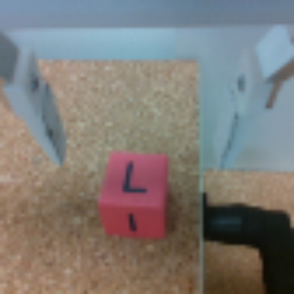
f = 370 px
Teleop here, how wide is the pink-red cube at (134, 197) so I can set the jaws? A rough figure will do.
approximately 3 centimetres

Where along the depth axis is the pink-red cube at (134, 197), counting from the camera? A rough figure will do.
approximately 19 centimetres

